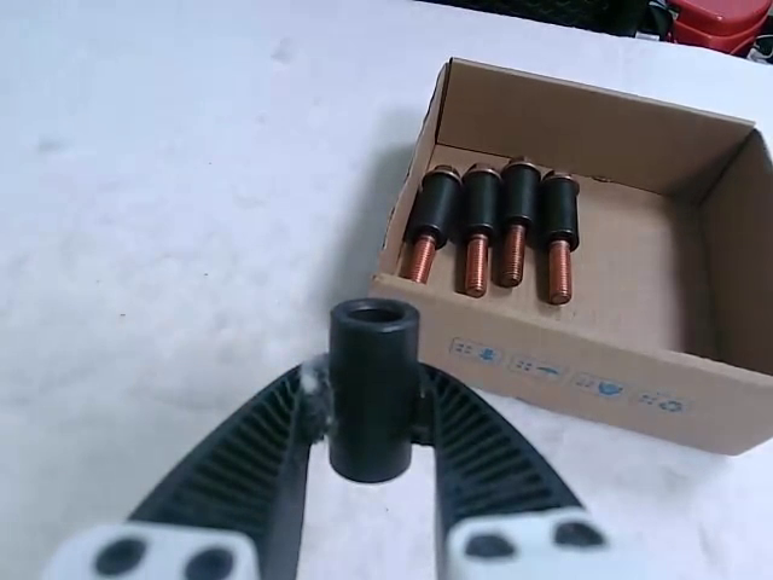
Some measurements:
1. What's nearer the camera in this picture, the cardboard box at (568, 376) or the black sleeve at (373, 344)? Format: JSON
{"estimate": "black sleeve"}
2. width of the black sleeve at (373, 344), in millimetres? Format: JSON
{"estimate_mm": 20}
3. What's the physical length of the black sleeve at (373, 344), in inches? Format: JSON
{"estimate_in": 1.7}
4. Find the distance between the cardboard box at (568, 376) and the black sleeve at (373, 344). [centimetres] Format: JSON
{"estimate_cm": 9.6}
